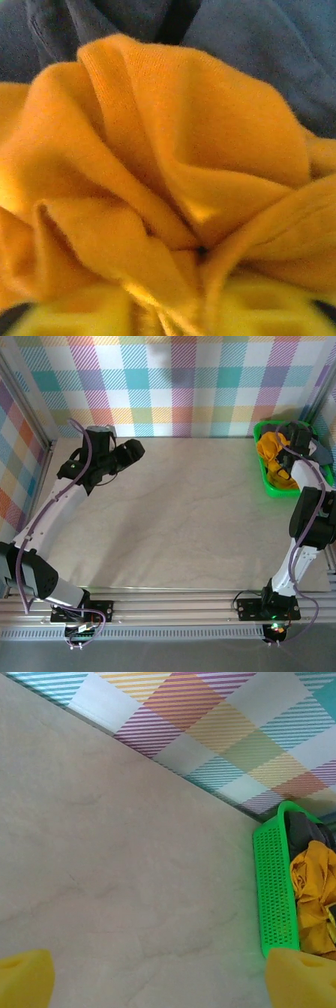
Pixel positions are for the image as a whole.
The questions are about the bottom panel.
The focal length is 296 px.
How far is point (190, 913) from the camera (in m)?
0.51
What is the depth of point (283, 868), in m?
0.58
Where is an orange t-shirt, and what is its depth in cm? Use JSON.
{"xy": [315, 890], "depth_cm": 54.3}
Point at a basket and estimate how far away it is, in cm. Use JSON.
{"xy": [274, 890], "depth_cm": 59.9}
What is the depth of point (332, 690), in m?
0.42
